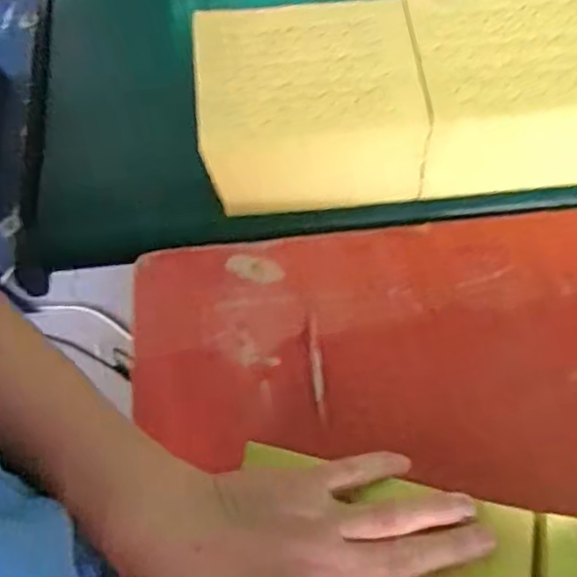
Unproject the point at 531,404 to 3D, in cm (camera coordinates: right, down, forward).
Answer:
(18.4, 8.7, 47.5)

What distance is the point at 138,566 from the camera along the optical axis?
1.036 ft

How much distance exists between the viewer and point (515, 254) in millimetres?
514

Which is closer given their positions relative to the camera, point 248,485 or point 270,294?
point 248,485

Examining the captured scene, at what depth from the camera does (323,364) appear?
482 mm

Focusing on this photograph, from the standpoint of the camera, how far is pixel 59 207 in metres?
0.61

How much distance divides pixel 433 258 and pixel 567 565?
245mm

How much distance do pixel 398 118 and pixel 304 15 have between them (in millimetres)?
115

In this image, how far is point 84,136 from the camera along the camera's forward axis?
61.5 centimetres

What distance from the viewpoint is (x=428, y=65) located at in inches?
17.16

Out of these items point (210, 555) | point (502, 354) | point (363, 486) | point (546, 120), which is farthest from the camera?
point (502, 354)

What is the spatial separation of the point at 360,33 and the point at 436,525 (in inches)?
13.21

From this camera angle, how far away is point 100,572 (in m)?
0.44

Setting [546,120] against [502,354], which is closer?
[546,120]

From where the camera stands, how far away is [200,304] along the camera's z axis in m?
0.50

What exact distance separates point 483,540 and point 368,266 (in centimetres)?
22.8

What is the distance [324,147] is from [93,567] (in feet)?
1.10

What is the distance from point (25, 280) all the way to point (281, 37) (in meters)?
0.29

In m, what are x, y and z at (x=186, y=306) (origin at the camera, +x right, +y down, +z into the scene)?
(-0.083, 0.014, 0.502)

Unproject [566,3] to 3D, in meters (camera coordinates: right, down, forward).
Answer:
(0.211, -0.217, 0.457)

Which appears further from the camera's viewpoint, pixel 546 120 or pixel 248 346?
pixel 248 346

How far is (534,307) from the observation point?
501 mm

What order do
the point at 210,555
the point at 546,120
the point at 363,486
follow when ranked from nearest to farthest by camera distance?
the point at 210,555
the point at 363,486
the point at 546,120
